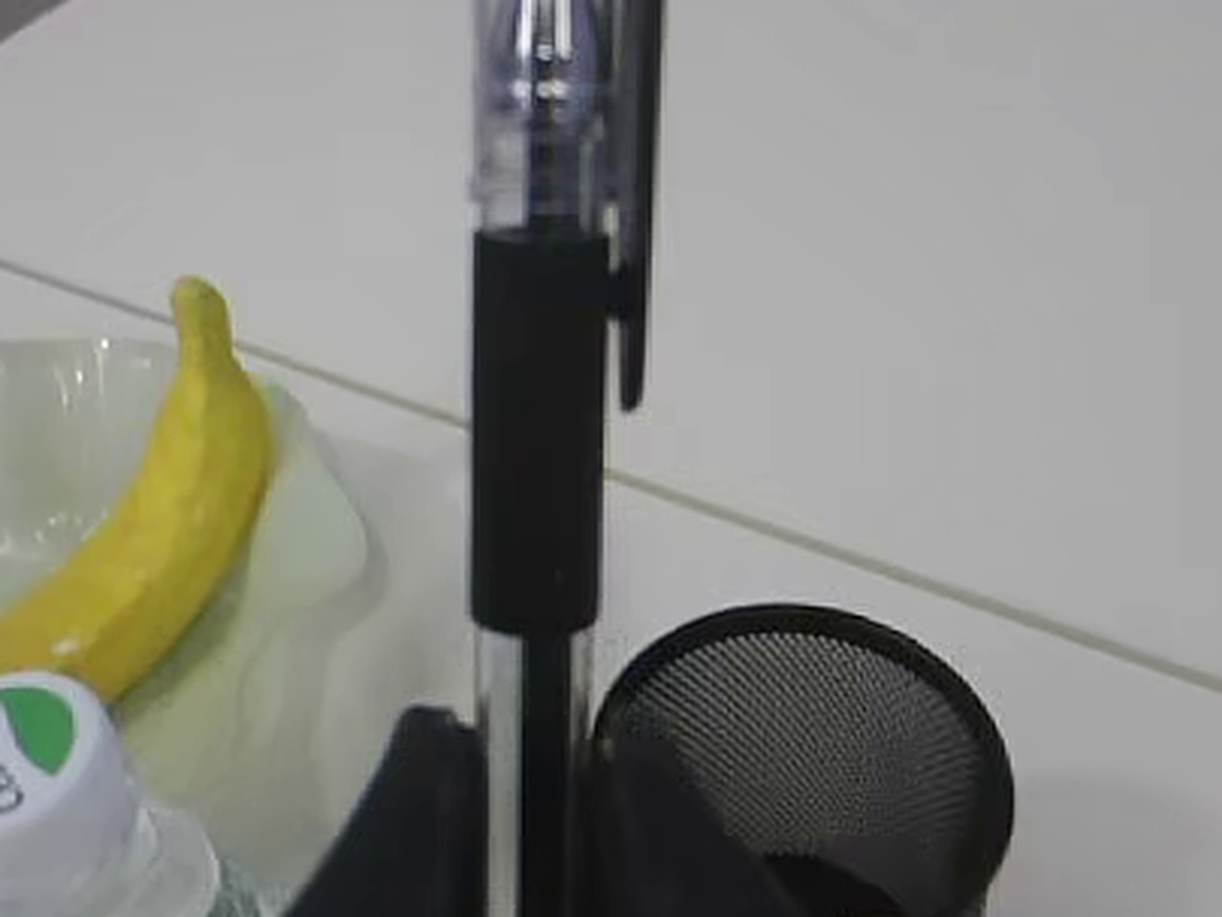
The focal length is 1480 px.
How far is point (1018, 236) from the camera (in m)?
0.59
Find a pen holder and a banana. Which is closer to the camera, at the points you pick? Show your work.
Pen holder: at (837, 746), depth ≈ 34.9 cm
Banana: at (104, 616), depth ≈ 43.9 cm
Compare the depths: 34.9 < 43.9
Closer to the camera: pen holder
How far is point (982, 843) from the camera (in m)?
0.29
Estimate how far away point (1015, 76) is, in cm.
68.5
